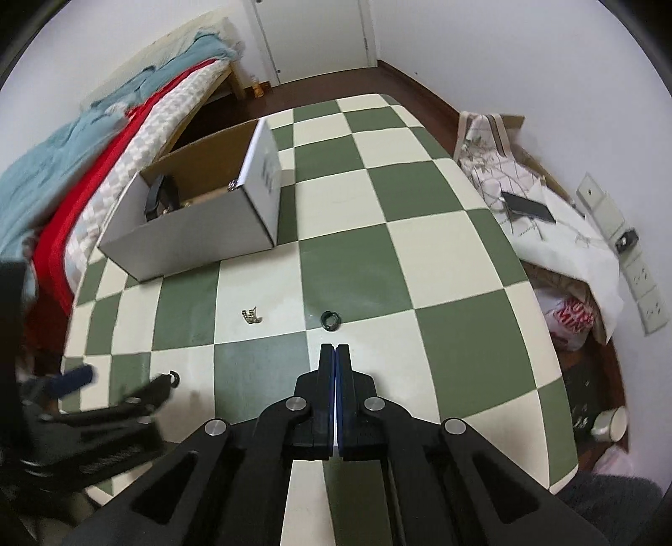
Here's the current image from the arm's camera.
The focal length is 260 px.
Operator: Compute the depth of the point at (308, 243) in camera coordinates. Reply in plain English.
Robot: About 20.9 centimetres.
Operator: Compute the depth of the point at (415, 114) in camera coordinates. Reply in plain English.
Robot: About 108.2 centimetres.
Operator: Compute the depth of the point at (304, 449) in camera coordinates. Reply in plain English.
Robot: About 6.0 centimetres.
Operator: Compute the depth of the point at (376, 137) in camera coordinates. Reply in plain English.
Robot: About 27.2 centimetres.
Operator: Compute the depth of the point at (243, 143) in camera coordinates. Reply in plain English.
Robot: About 22.9 centimetres.
